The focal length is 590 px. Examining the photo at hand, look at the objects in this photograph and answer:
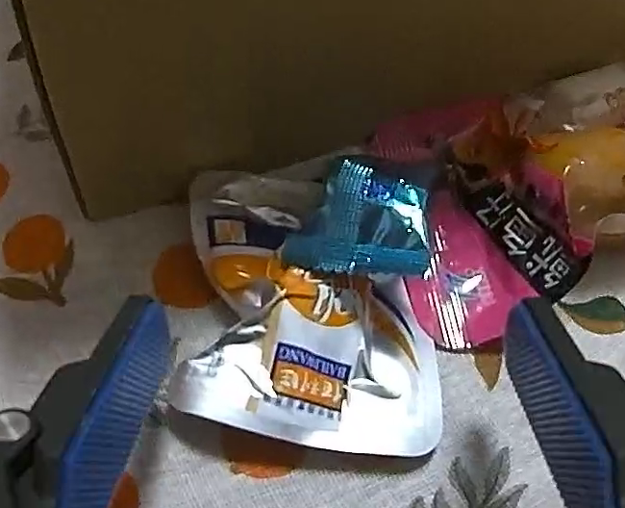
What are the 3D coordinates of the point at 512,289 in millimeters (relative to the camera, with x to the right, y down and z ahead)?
(55, 11, 156)

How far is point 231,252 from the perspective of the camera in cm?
15.1

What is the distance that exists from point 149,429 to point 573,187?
0.124 m

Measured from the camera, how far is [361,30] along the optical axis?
0.484ft

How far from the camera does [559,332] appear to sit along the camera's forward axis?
4.04 inches

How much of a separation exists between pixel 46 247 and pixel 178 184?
0.145 ft

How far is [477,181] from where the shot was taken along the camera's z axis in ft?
0.576

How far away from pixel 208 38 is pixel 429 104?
0.086 meters

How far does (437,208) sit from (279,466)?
0.088m

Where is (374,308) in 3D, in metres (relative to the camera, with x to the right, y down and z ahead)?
(0.016, 0.014, 0.152)

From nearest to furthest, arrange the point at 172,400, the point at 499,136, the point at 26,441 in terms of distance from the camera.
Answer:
1. the point at 26,441
2. the point at 172,400
3. the point at 499,136

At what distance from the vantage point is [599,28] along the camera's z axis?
194mm

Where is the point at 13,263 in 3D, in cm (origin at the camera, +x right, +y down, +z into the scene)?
(-8.7, 0.6, 15.8)

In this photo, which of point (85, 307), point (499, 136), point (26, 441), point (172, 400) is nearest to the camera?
point (26, 441)

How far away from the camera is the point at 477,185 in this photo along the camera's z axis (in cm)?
17.5

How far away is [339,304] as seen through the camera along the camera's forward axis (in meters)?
0.141

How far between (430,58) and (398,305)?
0.245 feet

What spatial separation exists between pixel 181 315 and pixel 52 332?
0.036 m

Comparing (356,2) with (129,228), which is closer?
(356,2)

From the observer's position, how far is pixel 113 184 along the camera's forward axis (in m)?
0.158

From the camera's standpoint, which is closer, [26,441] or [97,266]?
[26,441]

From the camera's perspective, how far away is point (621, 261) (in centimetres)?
17.0

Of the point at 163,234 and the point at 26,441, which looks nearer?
the point at 26,441
